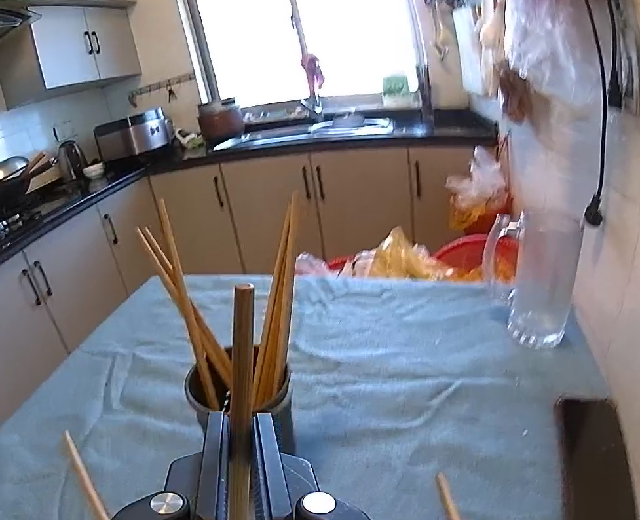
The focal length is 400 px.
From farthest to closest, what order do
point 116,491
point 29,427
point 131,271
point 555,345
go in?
1. point 131,271
2. point 555,345
3. point 29,427
4. point 116,491

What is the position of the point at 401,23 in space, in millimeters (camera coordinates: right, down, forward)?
(454, -1159, 1713)

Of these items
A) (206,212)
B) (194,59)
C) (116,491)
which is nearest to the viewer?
(116,491)

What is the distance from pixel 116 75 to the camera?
172.3 centimetres

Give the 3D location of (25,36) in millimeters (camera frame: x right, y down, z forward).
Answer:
(-1125, -1013, 1156)

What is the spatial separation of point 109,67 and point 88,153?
49.7cm

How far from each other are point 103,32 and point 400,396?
211.6cm

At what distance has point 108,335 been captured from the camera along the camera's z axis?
52.6 centimetres

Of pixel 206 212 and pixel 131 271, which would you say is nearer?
pixel 131 271

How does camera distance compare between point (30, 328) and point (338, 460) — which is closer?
point (338, 460)

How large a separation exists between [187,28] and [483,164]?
1620 mm

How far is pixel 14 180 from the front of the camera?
3.554 feet

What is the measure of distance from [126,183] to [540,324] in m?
1.525

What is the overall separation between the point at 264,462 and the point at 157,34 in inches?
90.90

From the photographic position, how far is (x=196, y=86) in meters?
1.938

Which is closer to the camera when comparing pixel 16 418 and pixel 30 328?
pixel 16 418

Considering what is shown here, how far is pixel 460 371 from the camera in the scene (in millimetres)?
414

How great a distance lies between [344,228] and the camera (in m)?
1.576

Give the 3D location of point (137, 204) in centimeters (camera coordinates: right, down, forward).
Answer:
(-74.7, -25.2, 154.8)

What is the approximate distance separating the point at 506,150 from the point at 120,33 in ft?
6.260

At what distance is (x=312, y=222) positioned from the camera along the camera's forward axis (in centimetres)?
159.1

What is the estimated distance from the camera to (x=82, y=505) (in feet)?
0.875

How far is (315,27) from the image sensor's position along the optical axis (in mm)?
1801
